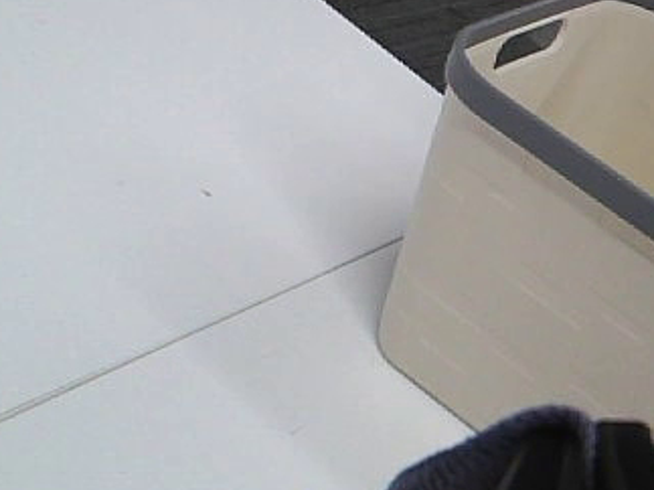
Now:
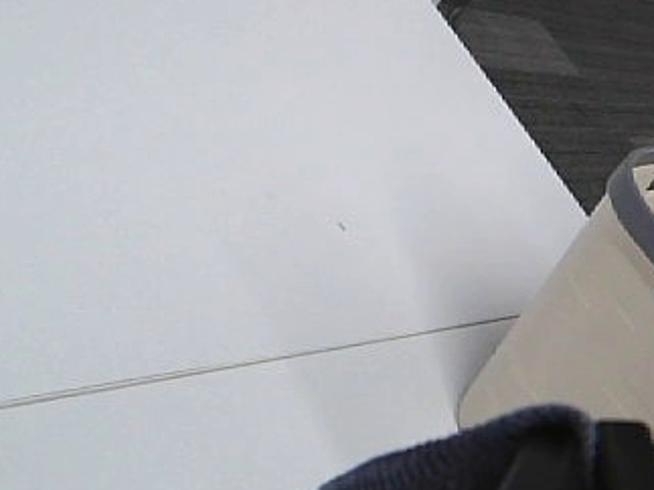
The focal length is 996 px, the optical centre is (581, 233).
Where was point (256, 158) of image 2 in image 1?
[95, 150]
